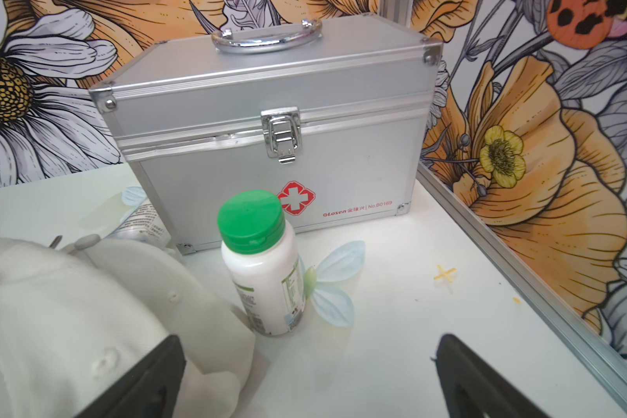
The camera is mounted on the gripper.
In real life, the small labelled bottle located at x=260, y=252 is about 10.9 cm long.
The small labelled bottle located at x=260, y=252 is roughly 4.5 cm across.
